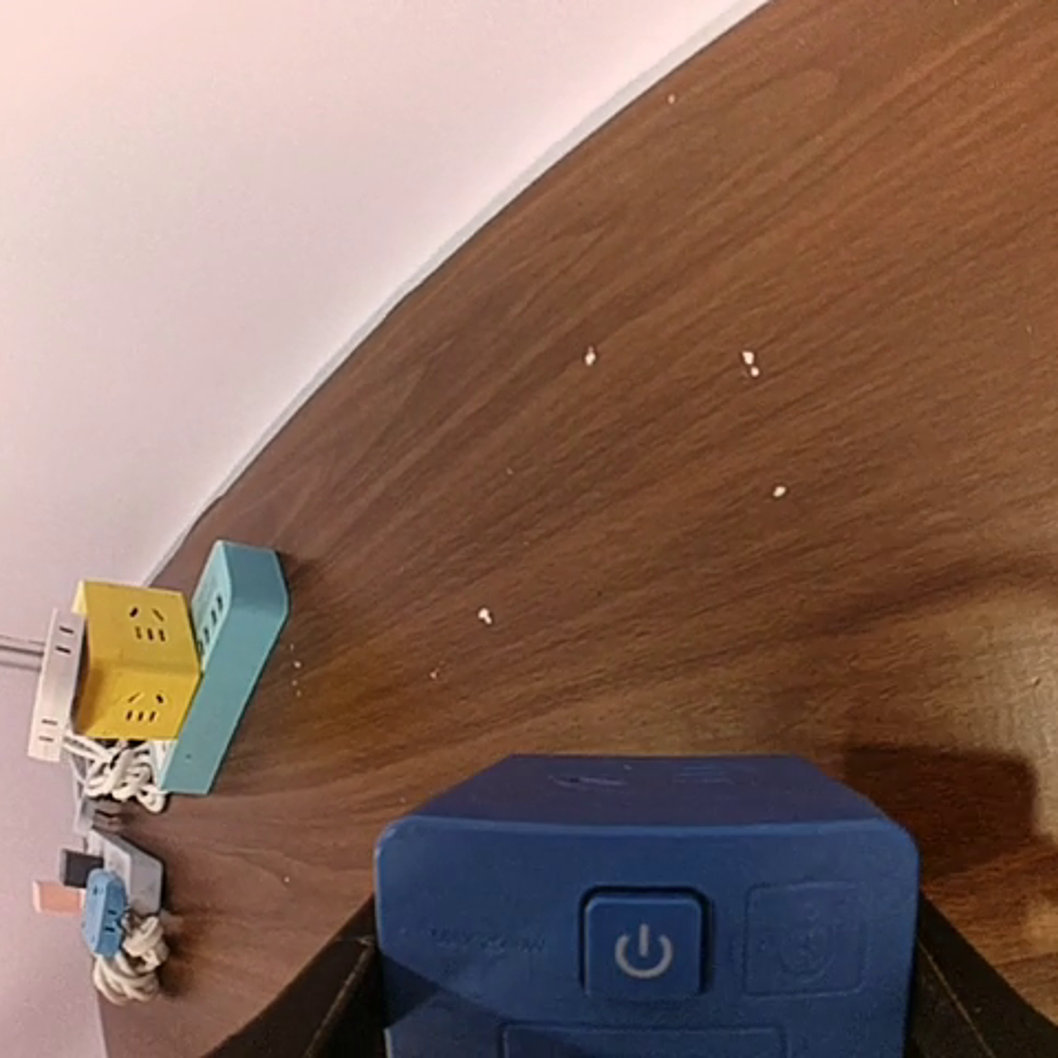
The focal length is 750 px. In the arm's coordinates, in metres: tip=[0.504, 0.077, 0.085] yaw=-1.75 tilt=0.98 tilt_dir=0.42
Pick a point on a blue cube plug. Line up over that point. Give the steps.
Blue cube plug: at (578, 904)
Spot straight below the gripper: (638, 924)
Error right in the image ≈ 0.009 m (measured parallel to the ground, though from here the point appears left of the landing spot)
Error up in the image ≈ 0.006 m
Image right, in the arm's axes = (cos(yaw), sin(yaw)) = (cos(-1.75), sin(-1.75)) = (-0.178, -0.984)
Image up, in the arm's axes = (-sin(yaw), cos(yaw)) = (0.984, -0.178)
Move = error right × image right + error up × image up = 0.009 × (-0.178, -0.984) + 0.006 × (0.984, -0.178) = (0.004, -0.010) m
Goal = tip + move = (0.504, 0.077) + (0.004, -0.010) = (0.508, 0.067) m
Distance to move = √(0.004² + (-0.010)²) = 0.011 m
Lined up before moving (within 0.02 m)? 0.011 < 0.02, so yes
